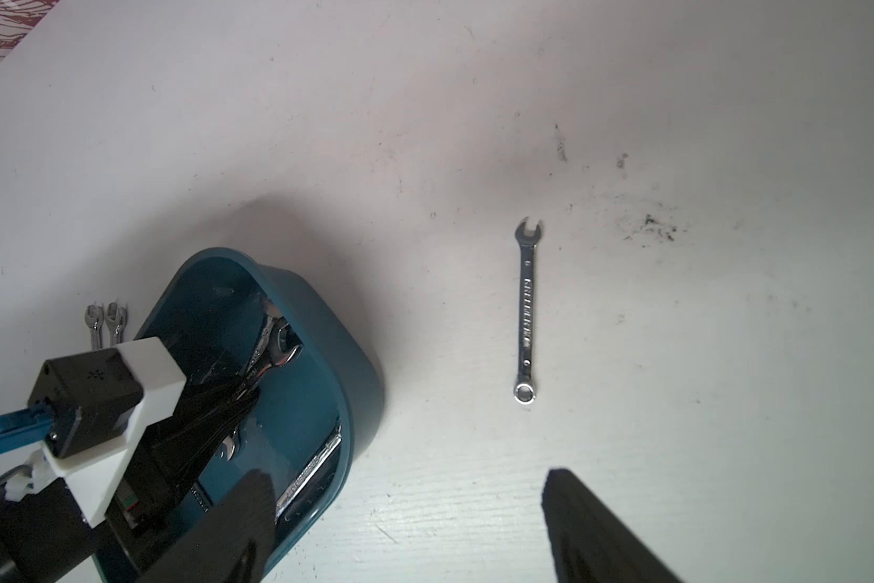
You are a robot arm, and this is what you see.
<question>How far forward is the small wrench @ (x=525, y=387), measured from the fingertips along where the gripper points?</question>
<answer>3.9 in.</answer>
<question>What side-to-side motion aligns the claw with the small wrench @ (x=525, y=387)?</question>
<answer>2.7 in to the right.</answer>
